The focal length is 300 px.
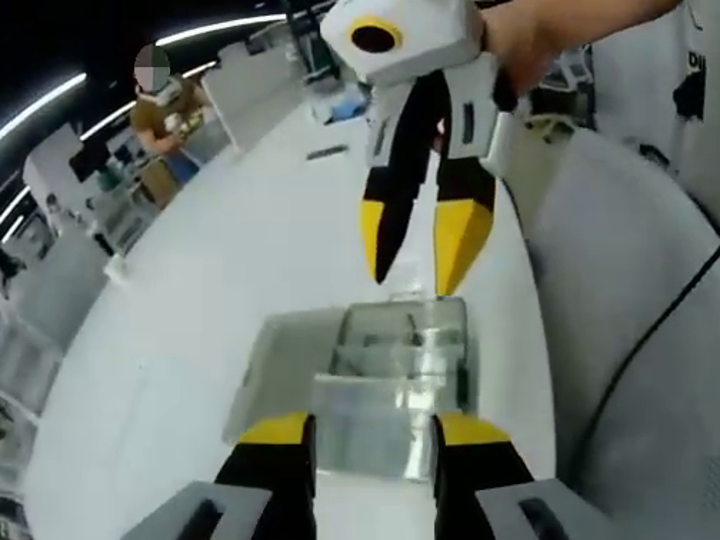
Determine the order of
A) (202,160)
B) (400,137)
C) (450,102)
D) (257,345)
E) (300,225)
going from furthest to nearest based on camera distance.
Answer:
(202,160)
(300,225)
(257,345)
(400,137)
(450,102)

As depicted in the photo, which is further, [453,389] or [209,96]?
[209,96]

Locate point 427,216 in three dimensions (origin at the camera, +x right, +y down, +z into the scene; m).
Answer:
(0.100, -0.080, 0.438)

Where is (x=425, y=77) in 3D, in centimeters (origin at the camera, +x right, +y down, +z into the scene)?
(3.8, -11.8, 15.5)

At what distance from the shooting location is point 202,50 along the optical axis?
3.616 m

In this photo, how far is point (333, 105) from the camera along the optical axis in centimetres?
109.4

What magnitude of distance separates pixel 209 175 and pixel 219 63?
15.155ft

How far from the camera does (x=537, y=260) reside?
1.052 feet

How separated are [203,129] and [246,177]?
2.578ft

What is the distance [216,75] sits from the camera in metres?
0.884

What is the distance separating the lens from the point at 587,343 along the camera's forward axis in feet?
0.719

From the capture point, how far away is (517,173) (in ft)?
5.757

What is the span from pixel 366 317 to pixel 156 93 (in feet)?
5.502

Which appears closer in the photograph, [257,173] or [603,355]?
[603,355]

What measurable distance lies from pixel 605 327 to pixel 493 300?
0.422 feet

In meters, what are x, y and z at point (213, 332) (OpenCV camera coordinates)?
(-0.223, 0.092, 0.416)

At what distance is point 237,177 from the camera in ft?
2.951

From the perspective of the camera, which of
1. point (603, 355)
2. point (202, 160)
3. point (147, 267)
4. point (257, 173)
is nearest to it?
point (603, 355)

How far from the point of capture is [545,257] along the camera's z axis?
307 millimetres

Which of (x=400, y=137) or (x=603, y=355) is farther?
(x=603, y=355)

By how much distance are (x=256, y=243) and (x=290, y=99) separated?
48.35 inches

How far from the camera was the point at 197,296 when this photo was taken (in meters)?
0.499

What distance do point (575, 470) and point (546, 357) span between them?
116 millimetres
